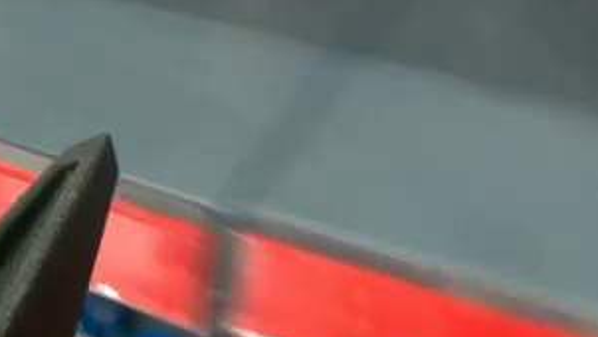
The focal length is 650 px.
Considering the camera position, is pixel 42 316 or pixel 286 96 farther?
pixel 286 96

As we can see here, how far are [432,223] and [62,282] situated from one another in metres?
0.170

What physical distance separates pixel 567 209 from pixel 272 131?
126mm

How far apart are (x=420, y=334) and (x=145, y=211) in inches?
4.74

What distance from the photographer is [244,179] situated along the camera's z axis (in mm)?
266

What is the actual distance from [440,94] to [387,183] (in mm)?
68

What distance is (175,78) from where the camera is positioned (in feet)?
1.045

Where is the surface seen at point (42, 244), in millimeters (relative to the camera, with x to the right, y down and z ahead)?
(-36, 11, 94)

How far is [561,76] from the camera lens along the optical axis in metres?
0.315

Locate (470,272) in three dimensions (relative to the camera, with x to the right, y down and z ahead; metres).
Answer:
(0.061, 0.037, 0.230)

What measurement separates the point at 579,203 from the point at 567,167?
0.021 m

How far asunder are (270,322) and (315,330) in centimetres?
2.0

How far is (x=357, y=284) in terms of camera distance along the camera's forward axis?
24.5cm

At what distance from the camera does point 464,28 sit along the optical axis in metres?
0.348

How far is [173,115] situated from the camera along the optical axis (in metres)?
0.296

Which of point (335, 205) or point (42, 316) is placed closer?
point (42, 316)

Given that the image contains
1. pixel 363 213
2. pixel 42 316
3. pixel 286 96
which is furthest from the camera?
pixel 286 96

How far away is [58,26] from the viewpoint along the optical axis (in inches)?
14.00

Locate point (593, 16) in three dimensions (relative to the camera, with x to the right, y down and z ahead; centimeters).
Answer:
(16.3, -8.4, 35.4)

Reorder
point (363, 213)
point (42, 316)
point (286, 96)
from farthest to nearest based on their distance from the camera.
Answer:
point (286, 96) > point (363, 213) > point (42, 316)

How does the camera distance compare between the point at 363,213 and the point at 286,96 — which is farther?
the point at 286,96

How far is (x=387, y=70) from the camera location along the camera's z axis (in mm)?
320

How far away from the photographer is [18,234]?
9.8 cm
